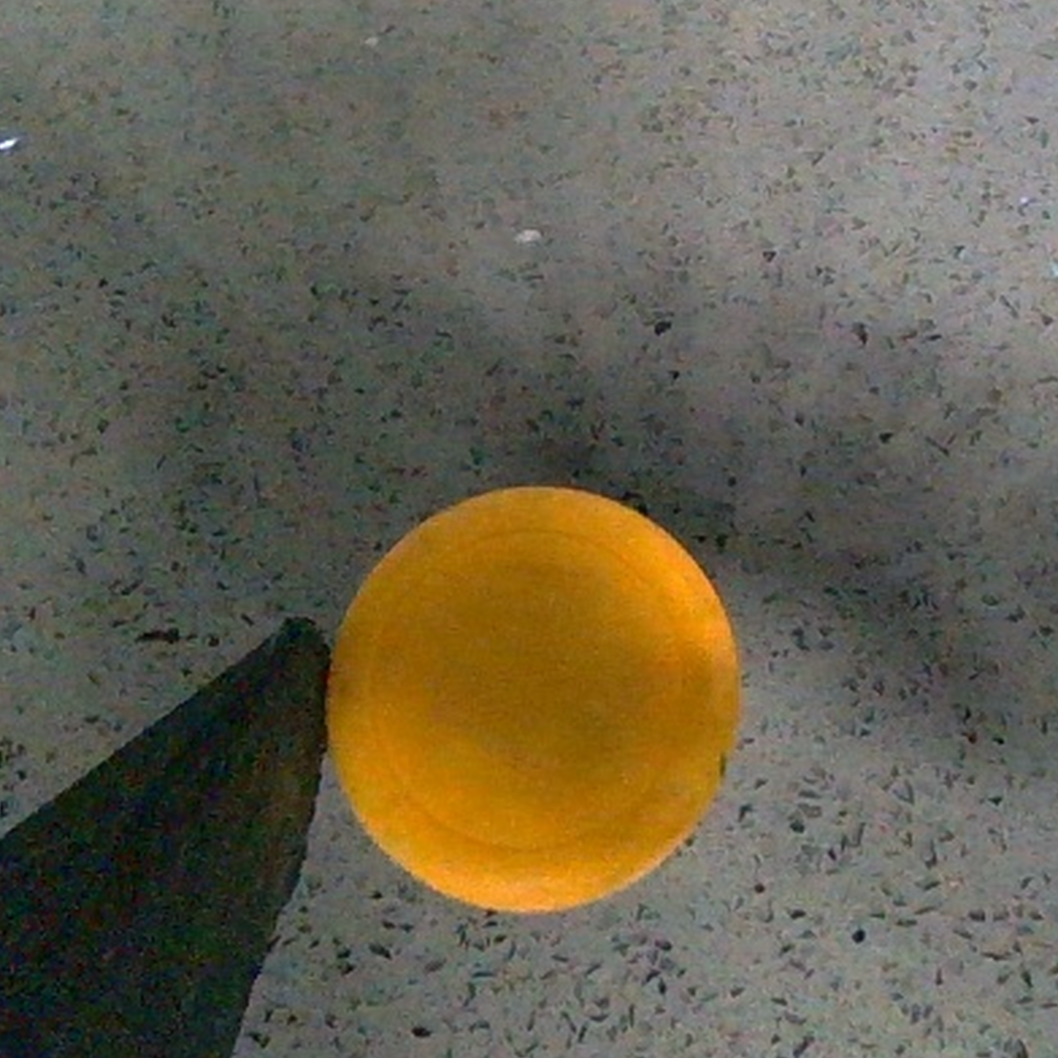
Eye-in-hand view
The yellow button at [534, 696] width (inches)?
approximately 1.5 in
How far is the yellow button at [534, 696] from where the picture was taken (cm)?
approximately 9.6 cm
